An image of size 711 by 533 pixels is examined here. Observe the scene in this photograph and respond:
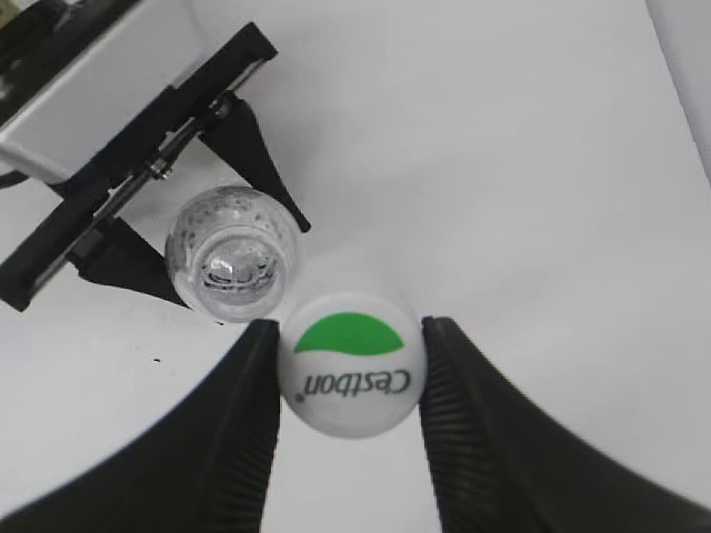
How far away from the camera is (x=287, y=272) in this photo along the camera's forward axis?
173 millimetres

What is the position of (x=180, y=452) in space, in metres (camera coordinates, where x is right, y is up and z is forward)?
(-0.023, -0.027, 0.072)

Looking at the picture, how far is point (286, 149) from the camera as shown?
1.114 ft

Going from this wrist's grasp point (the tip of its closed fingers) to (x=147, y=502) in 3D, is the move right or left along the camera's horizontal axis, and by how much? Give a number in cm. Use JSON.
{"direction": "left", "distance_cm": 2.2}

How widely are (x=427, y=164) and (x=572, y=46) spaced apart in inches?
5.07

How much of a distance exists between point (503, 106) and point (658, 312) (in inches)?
7.44

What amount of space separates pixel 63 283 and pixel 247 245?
0.201 meters

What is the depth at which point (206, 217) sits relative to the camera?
0.659ft

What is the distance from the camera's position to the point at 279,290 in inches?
6.79

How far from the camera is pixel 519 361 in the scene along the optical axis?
0.379 meters

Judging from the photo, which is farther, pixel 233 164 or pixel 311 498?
pixel 311 498

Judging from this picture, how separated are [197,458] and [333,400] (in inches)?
1.63

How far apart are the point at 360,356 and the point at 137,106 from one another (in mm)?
113

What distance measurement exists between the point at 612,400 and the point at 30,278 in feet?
1.226

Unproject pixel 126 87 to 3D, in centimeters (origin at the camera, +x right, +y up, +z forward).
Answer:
(-7.0, 4.8, 16.5)

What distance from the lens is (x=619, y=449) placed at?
1.310 ft

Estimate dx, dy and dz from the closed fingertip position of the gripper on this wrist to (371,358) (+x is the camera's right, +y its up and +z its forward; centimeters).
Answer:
(0.4, 0.4, -1.5)

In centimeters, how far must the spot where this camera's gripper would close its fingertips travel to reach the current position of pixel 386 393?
1.6

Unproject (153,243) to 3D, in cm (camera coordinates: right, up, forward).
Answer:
(-12.1, 0.1, 32.5)

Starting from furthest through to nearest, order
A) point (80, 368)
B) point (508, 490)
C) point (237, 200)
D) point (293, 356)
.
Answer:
point (80, 368), point (237, 200), point (293, 356), point (508, 490)

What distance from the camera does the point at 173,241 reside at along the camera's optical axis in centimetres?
21.4

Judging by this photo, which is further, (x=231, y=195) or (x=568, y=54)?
(x=568, y=54)

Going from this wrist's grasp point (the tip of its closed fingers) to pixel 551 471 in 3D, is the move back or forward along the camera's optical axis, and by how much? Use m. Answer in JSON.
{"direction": "back", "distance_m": 0.055}

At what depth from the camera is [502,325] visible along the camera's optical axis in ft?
1.230

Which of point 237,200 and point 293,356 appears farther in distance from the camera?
point 237,200

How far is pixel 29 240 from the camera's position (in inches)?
9.21

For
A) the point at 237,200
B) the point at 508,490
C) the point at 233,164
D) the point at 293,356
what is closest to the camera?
the point at 508,490
